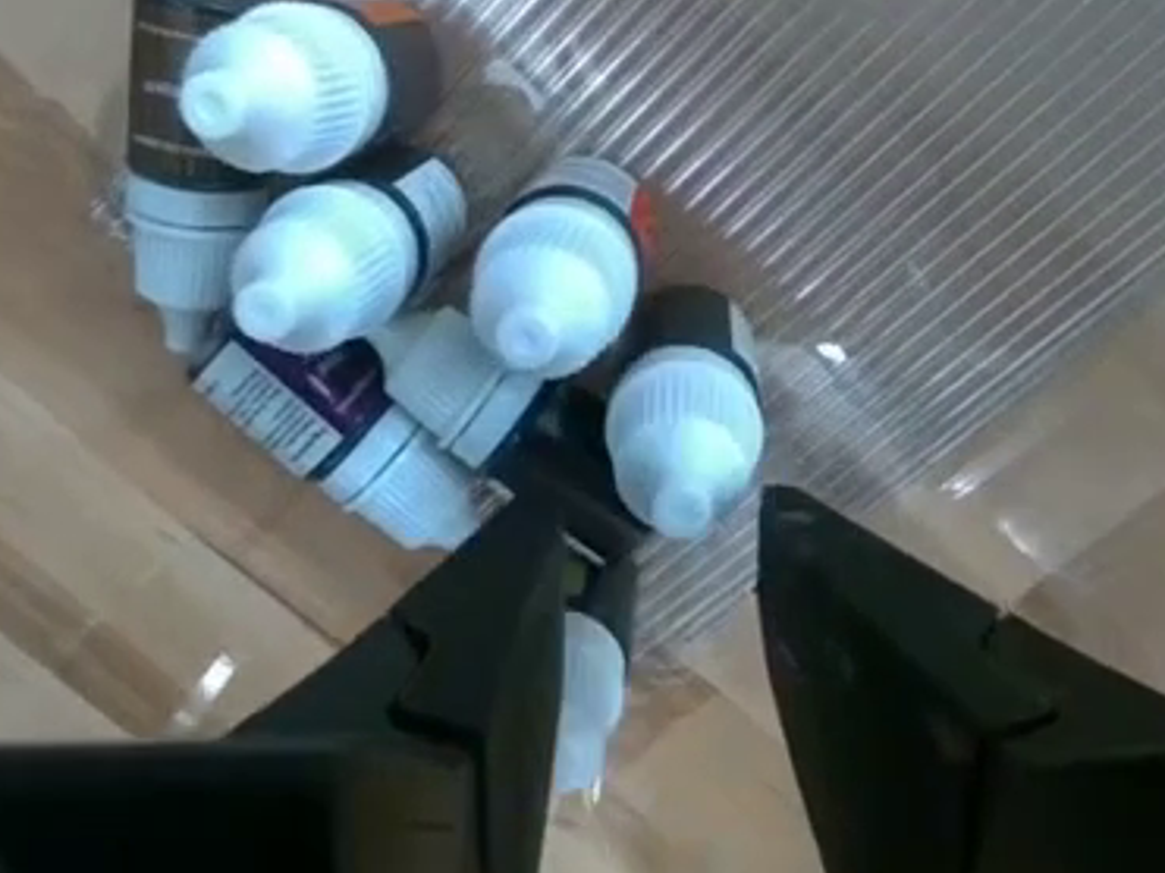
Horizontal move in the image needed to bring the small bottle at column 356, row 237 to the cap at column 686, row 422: right.
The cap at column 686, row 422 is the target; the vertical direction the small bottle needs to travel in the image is down.
